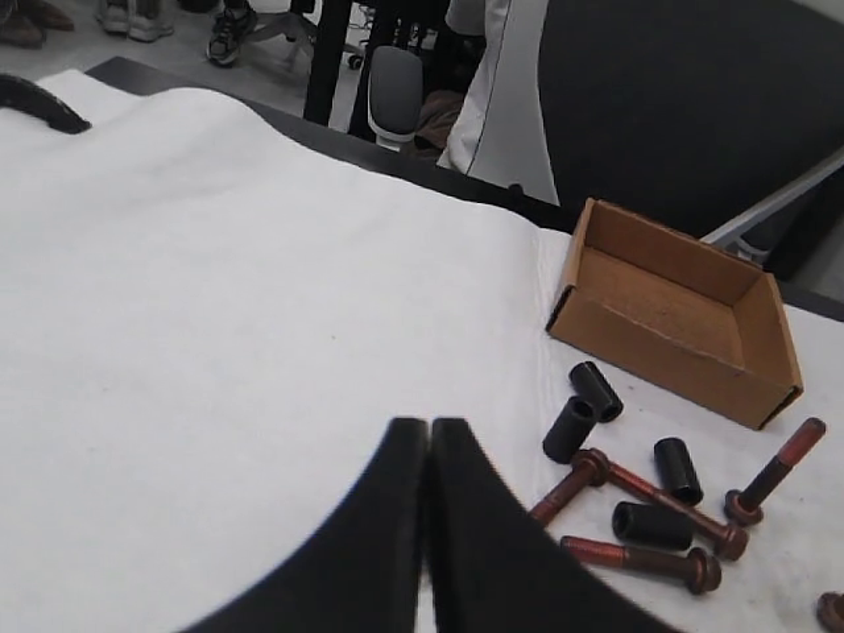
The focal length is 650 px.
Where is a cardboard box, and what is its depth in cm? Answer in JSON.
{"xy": [681, 313], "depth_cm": 50.2}
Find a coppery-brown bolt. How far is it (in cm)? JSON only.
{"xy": [590, 467], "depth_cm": 32.7}
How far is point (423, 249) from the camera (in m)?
0.468
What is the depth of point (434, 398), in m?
0.349
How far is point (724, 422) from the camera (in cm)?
41.2
